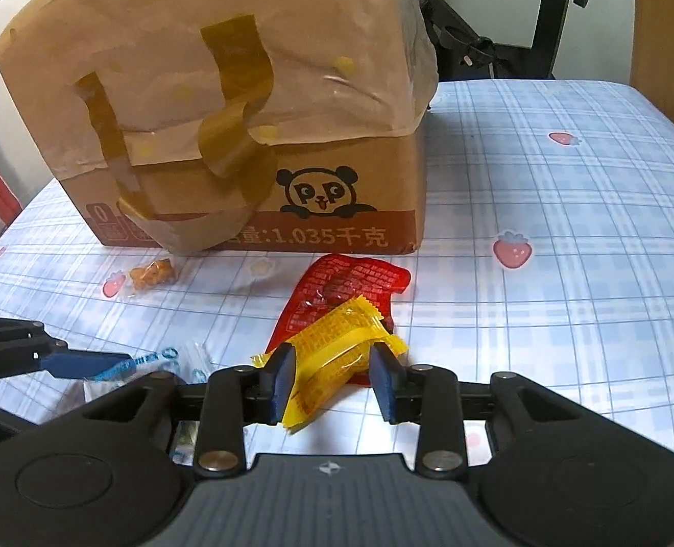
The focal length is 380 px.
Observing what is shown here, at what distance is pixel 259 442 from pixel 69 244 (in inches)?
13.17

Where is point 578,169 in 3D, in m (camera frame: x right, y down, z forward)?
(0.189, -0.081, 0.251)

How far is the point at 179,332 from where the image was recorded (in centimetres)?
22.8

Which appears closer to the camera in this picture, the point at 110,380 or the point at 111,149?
the point at 110,380

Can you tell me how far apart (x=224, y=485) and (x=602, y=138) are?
37.6 centimetres

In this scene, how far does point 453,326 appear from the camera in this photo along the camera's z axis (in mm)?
189

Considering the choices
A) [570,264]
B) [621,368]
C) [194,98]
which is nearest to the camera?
[621,368]

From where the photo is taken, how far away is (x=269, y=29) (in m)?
0.138

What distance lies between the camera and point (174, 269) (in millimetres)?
272

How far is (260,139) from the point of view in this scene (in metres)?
0.182

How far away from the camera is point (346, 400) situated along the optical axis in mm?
175

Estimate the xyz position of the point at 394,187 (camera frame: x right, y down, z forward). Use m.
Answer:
(0.030, -0.044, 0.192)

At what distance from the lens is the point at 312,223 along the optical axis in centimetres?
22.5

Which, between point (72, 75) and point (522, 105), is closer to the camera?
point (72, 75)

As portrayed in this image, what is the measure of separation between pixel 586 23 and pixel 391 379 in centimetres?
118.3

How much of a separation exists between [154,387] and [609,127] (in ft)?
1.331

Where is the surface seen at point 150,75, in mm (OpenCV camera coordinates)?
(-98, -104, 167)

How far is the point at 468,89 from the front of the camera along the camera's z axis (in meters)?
0.388

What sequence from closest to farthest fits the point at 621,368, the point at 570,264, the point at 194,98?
the point at 621,368
the point at 194,98
the point at 570,264

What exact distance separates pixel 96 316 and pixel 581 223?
1.169 ft

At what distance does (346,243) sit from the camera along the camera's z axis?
231mm

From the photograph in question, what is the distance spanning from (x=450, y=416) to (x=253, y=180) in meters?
0.168

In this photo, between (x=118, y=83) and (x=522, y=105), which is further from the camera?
(x=522, y=105)
